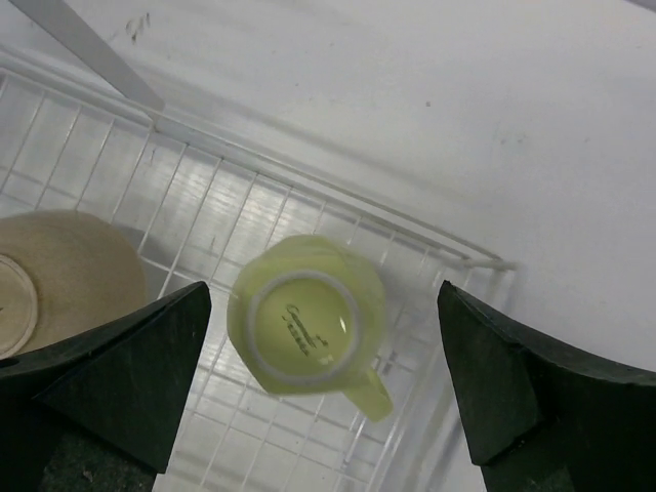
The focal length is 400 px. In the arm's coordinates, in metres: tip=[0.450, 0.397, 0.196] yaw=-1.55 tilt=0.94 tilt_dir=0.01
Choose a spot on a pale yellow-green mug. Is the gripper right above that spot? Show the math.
Pale yellow-green mug: at (305, 306)
Spot straight below the gripper: (323, 291)
Error right in the picture ≈ -0.007 m
Error up in the picture ≈ -0.006 m
Picture right, in the arm's axes = (cos(yaw), sin(yaw)) = (cos(-1.55), sin(-1.55)) = (0.021, -1.000)
Picture up, in the arm's axes = (-sin(yaw), cos(yaw)) = (1.000, 0.021)
Move = error right × picture right + error up × picture up = -0.007 × (0.021, -1.000) + (-0.006) × (1.000, 0.021) = (-0.006, 0.007) m
Goal = tip + move = (0.450, 0.397) + (-0.006, 0.007) = (0.444, 0.404) m
Distance to move = √((-0.006)² + 0.007²) = 0.009 m
Lined up (within 0.02 m)? 0.009 < 0.02, so yes
